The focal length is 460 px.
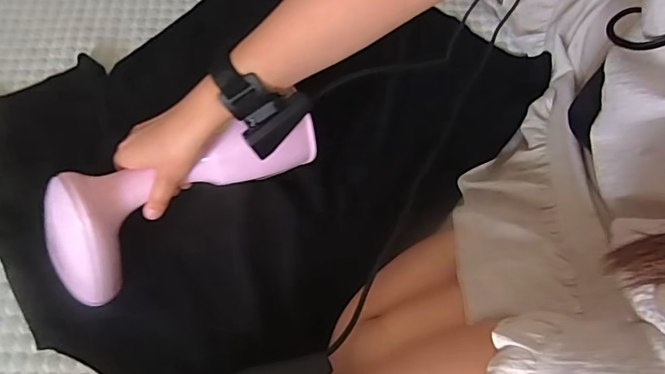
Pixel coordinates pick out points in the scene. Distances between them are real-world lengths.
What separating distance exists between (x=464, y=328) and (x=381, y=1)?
0.25 metres

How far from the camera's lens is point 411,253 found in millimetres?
452

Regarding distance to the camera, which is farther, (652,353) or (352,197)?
(352,197)

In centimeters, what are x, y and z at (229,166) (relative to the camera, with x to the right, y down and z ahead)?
(-10.4, -2.1, 46.5)

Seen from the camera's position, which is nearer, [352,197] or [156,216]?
[156,216]

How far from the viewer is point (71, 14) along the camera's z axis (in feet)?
2.04

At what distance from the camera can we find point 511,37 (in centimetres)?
63.1

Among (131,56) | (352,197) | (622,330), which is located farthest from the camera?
(131,56)

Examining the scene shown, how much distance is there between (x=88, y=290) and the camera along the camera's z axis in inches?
17.36

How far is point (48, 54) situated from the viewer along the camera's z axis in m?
0.59

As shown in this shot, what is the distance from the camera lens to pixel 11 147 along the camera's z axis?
1.660 feet

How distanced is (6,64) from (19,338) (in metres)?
0.35

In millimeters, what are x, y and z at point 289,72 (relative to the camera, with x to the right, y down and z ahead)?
(-35, -94, 376)

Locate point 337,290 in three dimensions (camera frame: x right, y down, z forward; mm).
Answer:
(5, 104, 462)

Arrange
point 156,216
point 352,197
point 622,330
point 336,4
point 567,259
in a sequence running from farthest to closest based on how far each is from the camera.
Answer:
point 352,197 → point 156,216 → point 567,259 → point 336,4 → point 622,330

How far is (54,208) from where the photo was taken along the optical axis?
0.41 metres

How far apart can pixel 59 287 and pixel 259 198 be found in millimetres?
215

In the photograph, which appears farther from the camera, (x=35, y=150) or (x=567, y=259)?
(x=35, y=150)

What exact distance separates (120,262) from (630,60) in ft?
1.50

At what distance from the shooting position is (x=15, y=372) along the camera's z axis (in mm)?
443

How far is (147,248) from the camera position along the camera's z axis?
44.7 centimetres

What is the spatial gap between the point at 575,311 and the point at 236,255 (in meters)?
0.31
